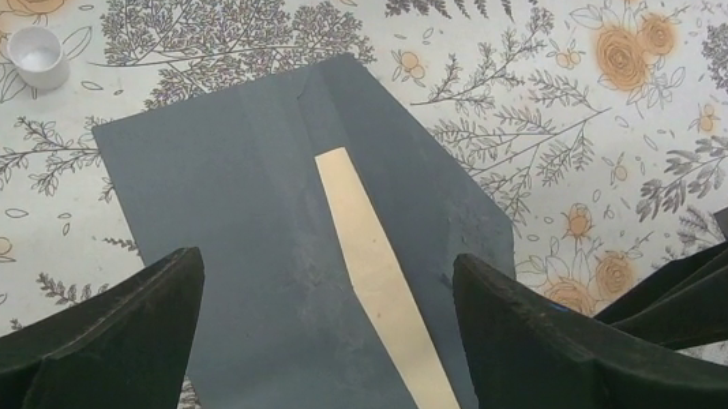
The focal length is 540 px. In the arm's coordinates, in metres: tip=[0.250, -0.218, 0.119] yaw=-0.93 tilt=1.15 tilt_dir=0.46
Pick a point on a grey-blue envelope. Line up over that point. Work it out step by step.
Grey-blue envelope: at (248, 278)
Where the gripper would land: (248, 289)
Offset right in the image ≈ 0.000 m
Offset up in the image ≈ 0.005 m
Image right, in the arm's axes = (cos(yaw), sin(yaw)) = (cos(-0.93), sin(-0.93)) = (0.598, -0.802)
Image up, in the arm's axes = (-sin(yaw), cos(yaw)) = (0.802, 0.598)
Move = offset right · image right + offset up · image up = 0.000 · (0.598, -0.802) + 0.005 · (0.802, 0.598) = (0.004, 0.003) m
New position = tip + move = (0.250, -0.218) + (0.004, 0.003) = (0.254, -0.215) m
Distance to move = √(0.004² + 0.003²) = 0.005 m
Lined up before the move (within 0.02 m)? 0.005 < 0.02, so yes
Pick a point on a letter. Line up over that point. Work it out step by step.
Letter: at (383, 278)
Where the gripper would land: (248, 289)
Offset right in the image ≈ 0.065 m
Offset up in the image ≈ 0.007 m
Image right, in the arm's axes = (cos(yaw), sin(yaw)) = (cos(-0.93), sin(-0.93)) = (0.598, -0.802)
Image up, in the arm's axes = (-sin(yaw), cos(yaw)) = (0.802, 0.598)
Move = offset right · image right + offset up · image up = 0.065 · (0.598, -0.802) + 0.007 · (0.802, 0.598) = (0.044, -0.048) m
New position = tip + move = (0.250, -0.218) + (0.044, -0.048) = (0.294, -0.266) m
Distance to move = √(0.044² + (-0.048)²) = 0.065 m
Lined up before the move (within 0.02 m)? 0.065 ≥ 0.02, so no
